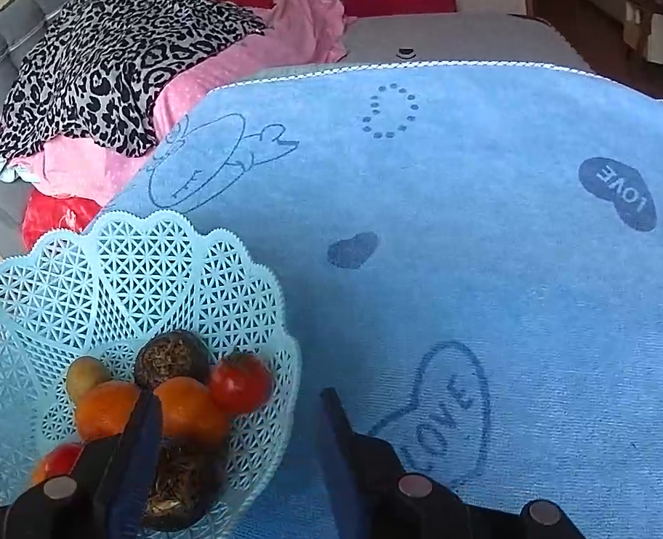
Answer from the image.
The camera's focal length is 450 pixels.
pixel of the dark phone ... No dark phone visible.
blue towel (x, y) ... (x=533, y=281)
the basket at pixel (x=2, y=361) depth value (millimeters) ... 218
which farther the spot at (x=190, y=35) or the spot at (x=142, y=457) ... spot at (x=190, y=35)
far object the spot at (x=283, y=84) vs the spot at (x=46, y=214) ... spot at (x=46, y=214)
